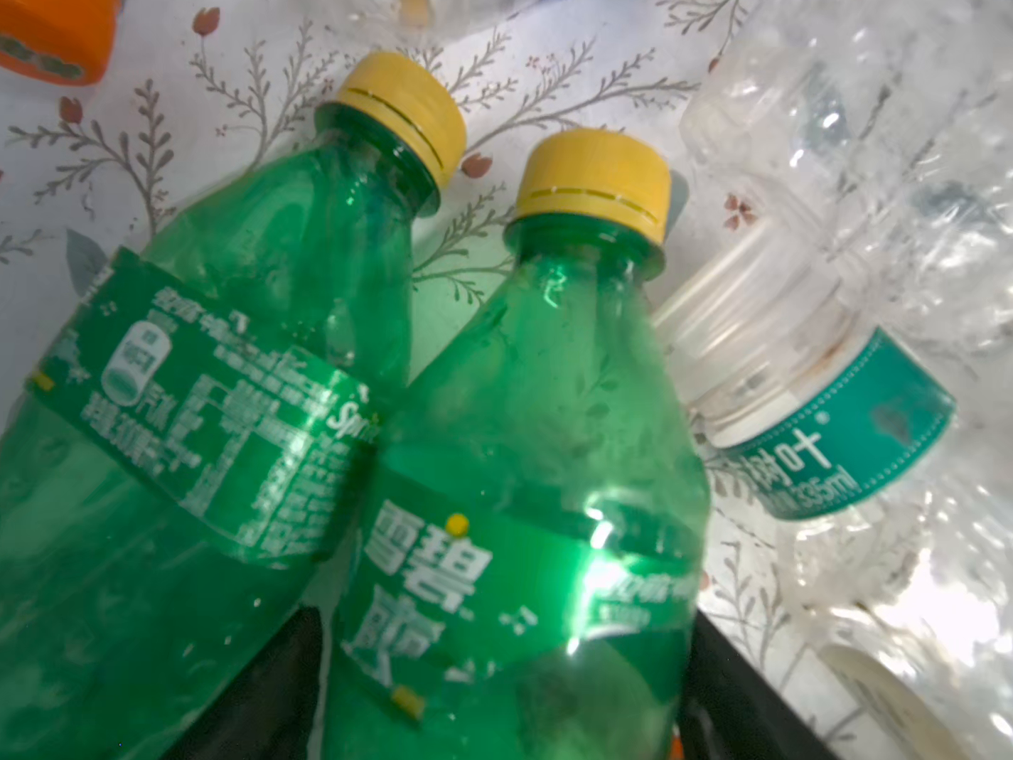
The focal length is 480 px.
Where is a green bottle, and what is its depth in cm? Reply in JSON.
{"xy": [125, 553], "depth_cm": 7.7}
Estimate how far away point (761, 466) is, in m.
0.10
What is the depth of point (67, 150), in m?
0.12
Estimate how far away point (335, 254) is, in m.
0.09
